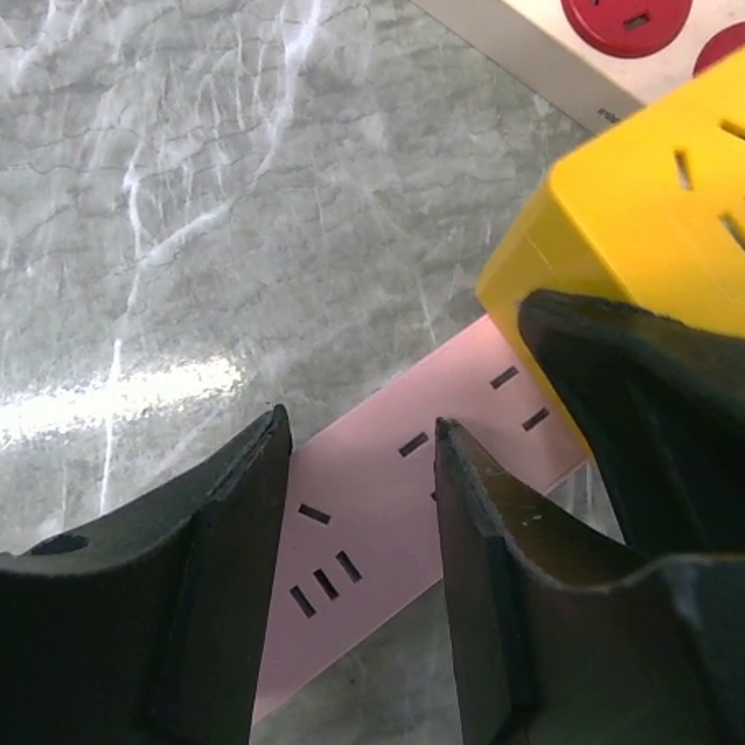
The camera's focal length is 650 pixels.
<question>What move, in cm along the camera axes (x right, y down, z forward), would bring the gripper's fingertips exactly to the pink power strip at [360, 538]?</question>
<answer>(-0.1, 2.6, 0.4)</answer>
<question>Taking the camera as the origin, where is the yellow plug? Express it as x, y, z in cm along x right, y down, z forward.</question>
<answer>(6.0, -2.5, 10.9)</answer>
